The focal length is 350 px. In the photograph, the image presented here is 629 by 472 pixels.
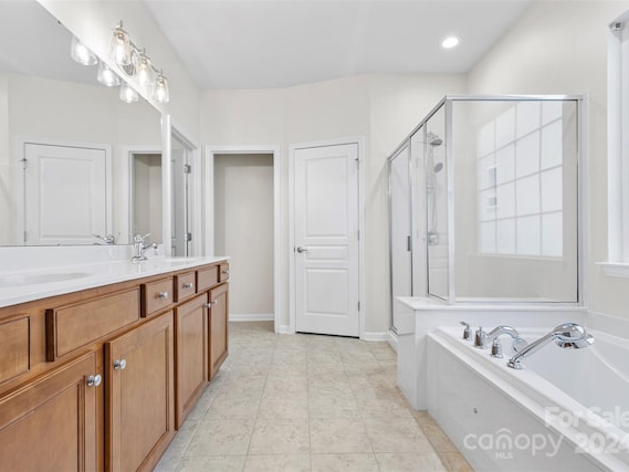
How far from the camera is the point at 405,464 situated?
1479 millimetres

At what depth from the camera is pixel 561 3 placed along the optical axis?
2.18 metres

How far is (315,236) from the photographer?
3.55 metres

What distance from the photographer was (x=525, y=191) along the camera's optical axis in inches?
91.3

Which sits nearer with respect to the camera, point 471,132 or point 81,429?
point 81,429

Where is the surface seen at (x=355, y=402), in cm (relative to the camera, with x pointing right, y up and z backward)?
(24, -97, -204)

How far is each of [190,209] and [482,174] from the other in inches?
100

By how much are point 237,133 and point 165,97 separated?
1203 millimetres

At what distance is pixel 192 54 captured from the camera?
2.99 m

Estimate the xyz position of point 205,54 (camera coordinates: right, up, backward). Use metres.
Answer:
(-0.95, 1.56, -3.00)

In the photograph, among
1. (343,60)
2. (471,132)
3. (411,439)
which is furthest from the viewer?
(343,60)

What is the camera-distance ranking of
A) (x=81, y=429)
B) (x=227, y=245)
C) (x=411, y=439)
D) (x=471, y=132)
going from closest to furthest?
(x=81, y=429)
(x=411, y=439)
(x=471, y=132)
(x=227, y=245)

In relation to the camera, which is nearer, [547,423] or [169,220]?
[547,423]

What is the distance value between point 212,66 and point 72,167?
2.01 m

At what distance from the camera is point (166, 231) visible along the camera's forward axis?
2.57 metres

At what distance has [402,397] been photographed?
2117 millimetres

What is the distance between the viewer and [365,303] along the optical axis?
133 inches

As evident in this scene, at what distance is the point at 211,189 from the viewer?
12.0ft

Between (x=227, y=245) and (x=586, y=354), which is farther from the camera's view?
(x=227, y=245)

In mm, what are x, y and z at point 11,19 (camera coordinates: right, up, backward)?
(-1160, 830, -1311)

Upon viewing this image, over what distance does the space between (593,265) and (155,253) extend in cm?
270

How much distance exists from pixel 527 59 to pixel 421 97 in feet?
3.26

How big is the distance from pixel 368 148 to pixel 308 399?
230 centimetres
